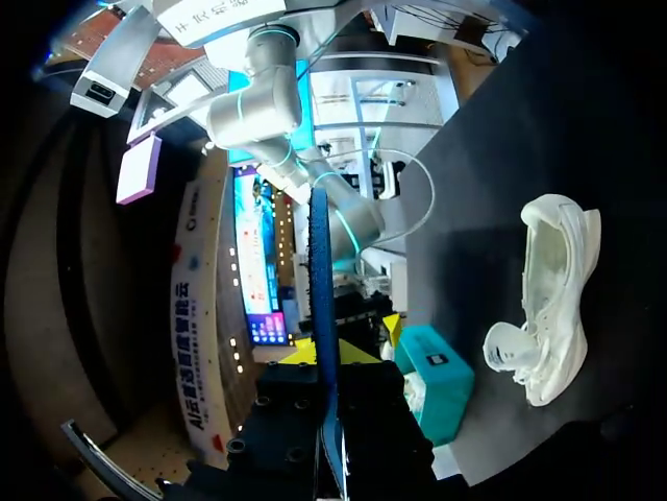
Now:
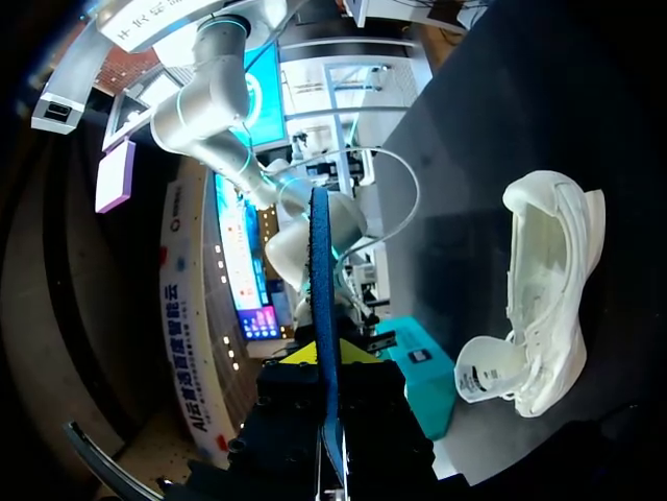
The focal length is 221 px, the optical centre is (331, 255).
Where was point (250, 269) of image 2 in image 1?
[263, 274]
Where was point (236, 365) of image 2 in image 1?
[240, 368]
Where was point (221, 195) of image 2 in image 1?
[239, 199]
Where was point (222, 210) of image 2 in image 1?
[239, 213]
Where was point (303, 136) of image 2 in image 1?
[327, 146]
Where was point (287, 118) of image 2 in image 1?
[315, 127]
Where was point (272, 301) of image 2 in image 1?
[282, 307]
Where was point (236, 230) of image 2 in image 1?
[251, 234]
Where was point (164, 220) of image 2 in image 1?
[180, 218]
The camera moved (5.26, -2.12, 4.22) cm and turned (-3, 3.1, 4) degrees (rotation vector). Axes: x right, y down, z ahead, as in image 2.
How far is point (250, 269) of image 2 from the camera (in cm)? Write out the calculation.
Match in image 1: (263, 274)
Lens distortion: small
Corrected for the turn = (263, 274) rotated by (3, -3.1, -4) degrees = (251, 268)
Parallax in x = 251 - 250 = 1 px, too small to triangulate
Estimated depth ~ 610.7 cm
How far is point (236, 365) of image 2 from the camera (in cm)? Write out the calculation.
Match in image 1: (240, 368)
Lens distortion: too large to triangulate
Estimated depth ~ 567.3 cm
